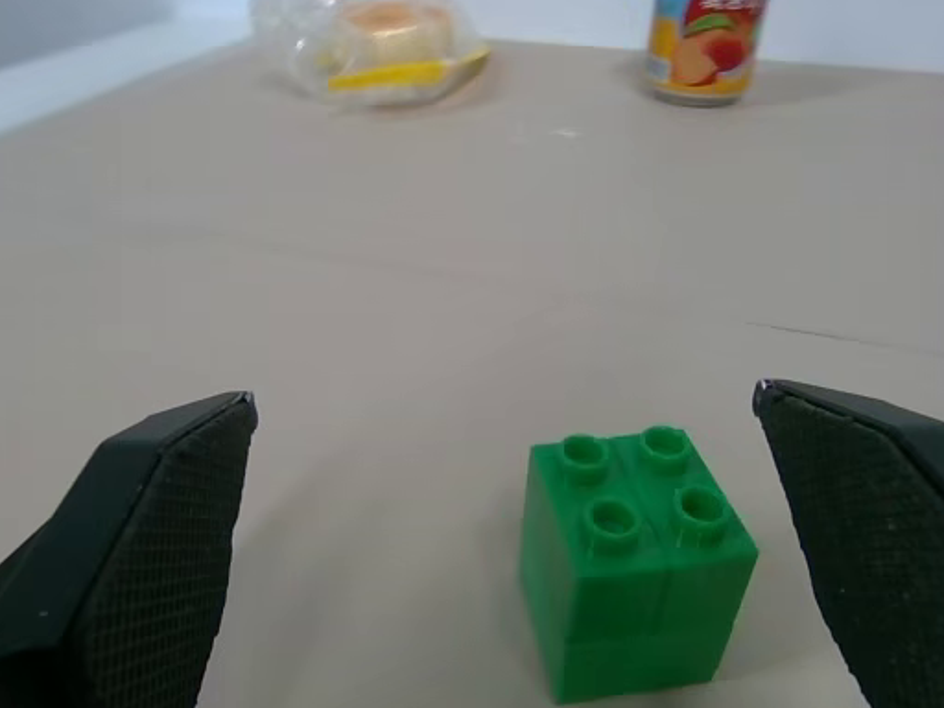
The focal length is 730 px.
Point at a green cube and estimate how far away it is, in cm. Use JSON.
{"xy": [640, 561], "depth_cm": 12.0}
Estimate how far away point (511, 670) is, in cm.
14.1
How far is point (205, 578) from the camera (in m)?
0.080
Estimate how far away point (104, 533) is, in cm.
6.3
